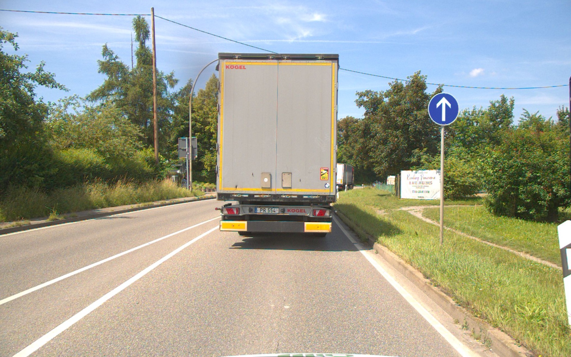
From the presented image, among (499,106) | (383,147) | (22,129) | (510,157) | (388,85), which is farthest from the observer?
(499,106)

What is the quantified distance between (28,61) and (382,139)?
79.1 feet

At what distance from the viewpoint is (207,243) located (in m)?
11.1

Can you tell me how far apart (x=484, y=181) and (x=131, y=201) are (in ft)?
53.8

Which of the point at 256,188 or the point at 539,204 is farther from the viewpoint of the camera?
the point at 539,204

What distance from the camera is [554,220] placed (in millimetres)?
17943

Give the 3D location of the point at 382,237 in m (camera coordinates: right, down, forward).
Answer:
(2.05, 1.31, 10.73)

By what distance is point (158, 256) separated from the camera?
9.14 meters

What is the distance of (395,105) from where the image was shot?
35055mm

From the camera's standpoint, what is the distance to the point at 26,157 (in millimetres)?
17232

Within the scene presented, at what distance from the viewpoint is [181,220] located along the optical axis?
17.0m

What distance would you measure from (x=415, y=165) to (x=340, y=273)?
27.9 meters

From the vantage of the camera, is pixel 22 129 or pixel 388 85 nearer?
pixel 22 129

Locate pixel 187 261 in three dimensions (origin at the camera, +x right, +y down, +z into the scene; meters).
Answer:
(-1.85, 1.47, 8.69)

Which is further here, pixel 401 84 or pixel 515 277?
pixel 401 84

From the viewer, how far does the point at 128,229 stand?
13.7 m

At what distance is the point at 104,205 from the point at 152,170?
9867mm

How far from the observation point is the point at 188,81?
41.6m

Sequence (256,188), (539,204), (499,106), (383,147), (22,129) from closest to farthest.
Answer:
(256,188) < (22,129) < (539,204) < (383,147) < (499,106)

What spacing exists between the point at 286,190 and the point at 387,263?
254 cm

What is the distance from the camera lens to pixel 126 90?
37.7 metres

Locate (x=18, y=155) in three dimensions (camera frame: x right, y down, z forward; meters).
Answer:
(-9.61, -0.68, 16.98)

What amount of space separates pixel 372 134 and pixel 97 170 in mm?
25283
